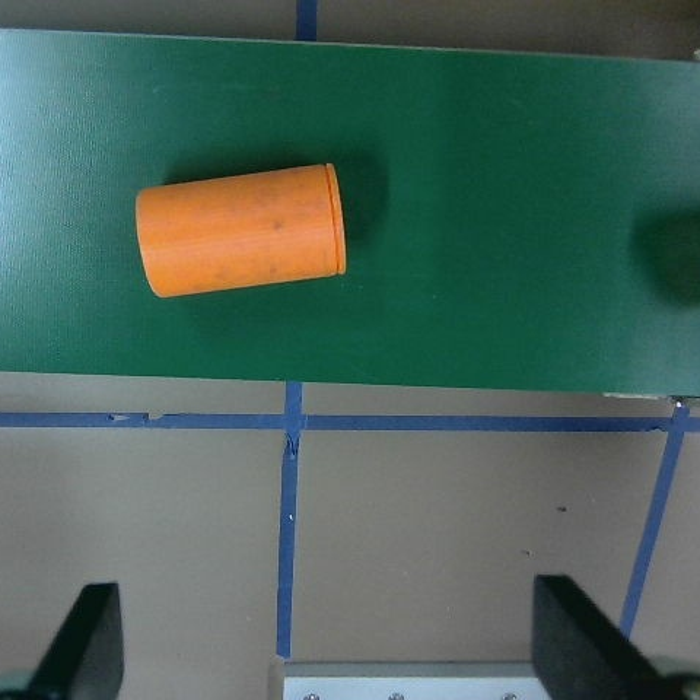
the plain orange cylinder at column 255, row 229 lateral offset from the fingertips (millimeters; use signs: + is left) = 19
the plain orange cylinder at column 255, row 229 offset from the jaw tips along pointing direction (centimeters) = 11.4
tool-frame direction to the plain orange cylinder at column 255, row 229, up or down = up
